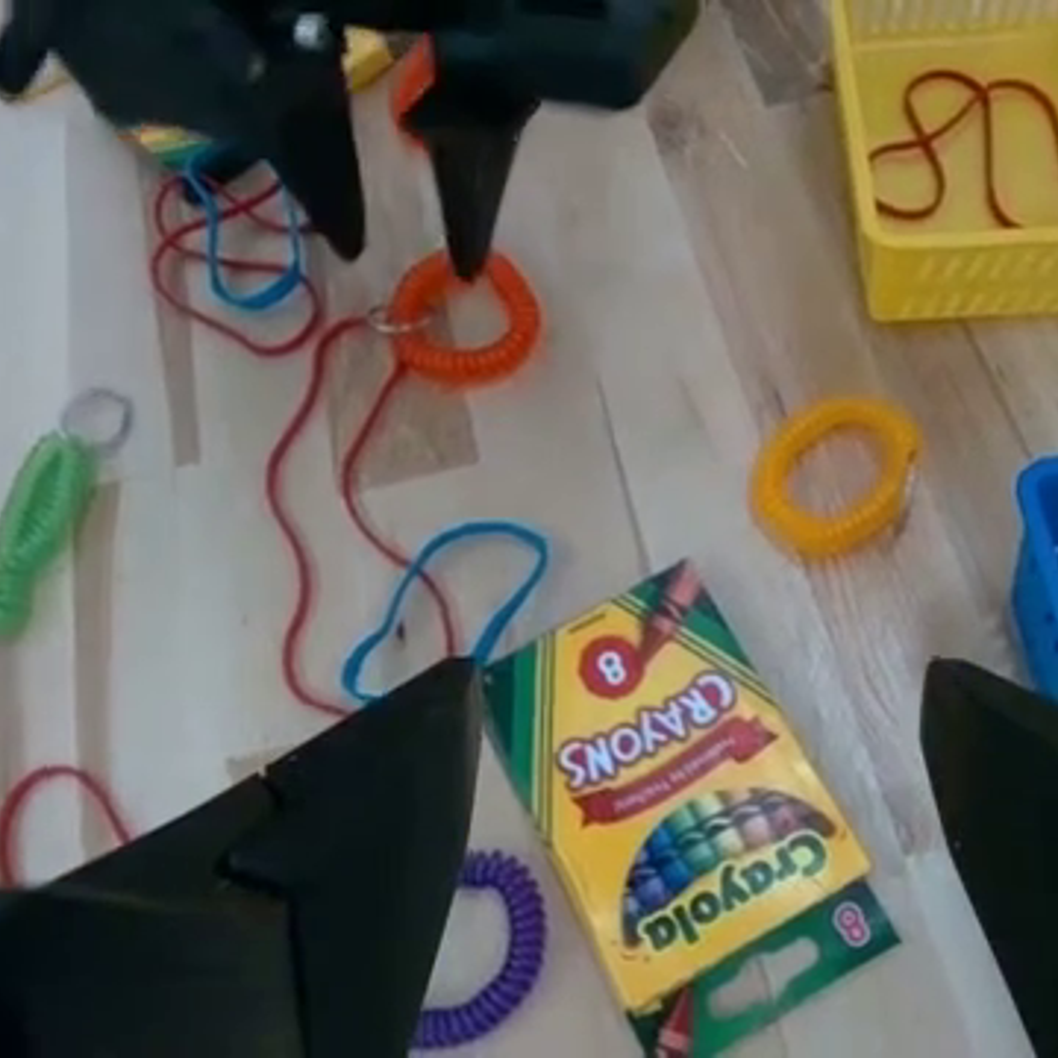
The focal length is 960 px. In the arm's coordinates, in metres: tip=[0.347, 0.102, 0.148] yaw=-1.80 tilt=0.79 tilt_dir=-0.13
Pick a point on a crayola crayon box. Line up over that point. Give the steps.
Crayola crayon box: pixel (712, 862)
Going straight down, the gripper lands at: (705, 846)
Gap right in the picture ≈ 0.002 m
Gap up in the picture ≈ -0.005 m
Picture right, in the arm's axes = (cos(yaw), sin(yaw)) = (cos(-1.80), sin(-1.80)) = (-0.227, -0.974)
Picture up, in the arm's axes = (-sin(yaw), cos(yaw)) = (0.974, -0.227)
Move = gap right × picture right + gap up × picture up = 0.002 × (-0.227, -0.974) + (-0.005) × (0.974, -0.227) = (-0.005, -0.001) m
New position = tip + move = (0.347, 0.102) + (-0.005, -0.001) = (0.342, 0.101) m
Distance to move = √((-0.005)² + (-0.001)²) = 0.005 m
Lined up before moving (within 0.02 m)? 0.005 < 0.02, so yes
